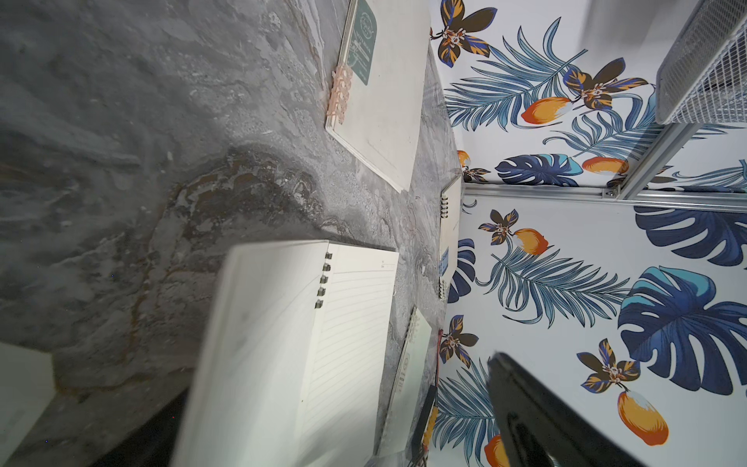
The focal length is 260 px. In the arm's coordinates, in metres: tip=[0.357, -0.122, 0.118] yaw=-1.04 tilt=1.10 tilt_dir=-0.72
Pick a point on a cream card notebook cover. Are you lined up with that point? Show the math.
Cream card notebook cover: pixel (385, 39)
Where the gripper would land if it went straight down: (201, 301)
Error right in the image ≈ 0.217 m
Error up in the image ≈ 0.198 m
Image right, in the arm's axes = (cos(yaw), sin(yaw)) = (cos(-1.04), sin(-1.04)) = (0.506, -0.862)
Image up, in the arm's axes = (-sin(yaw), cos(yaw)) = (0.862, 0.506)
Move = error right * image right + error up * image up = 0.217 * (0.506, -0.862) + 0.198 * (0.862, 0.506) = (0.280, -0.087) m
Target = tip + move = (0.357, -0.122) + (0.280, -0.087) = (0.637, -0.209) m
Distance to move = sqrt(0.280^2 + (-0.087)^2) = 0.293 m
Lined up (within 0.02 m)? 0.293 >= 0.02, so no
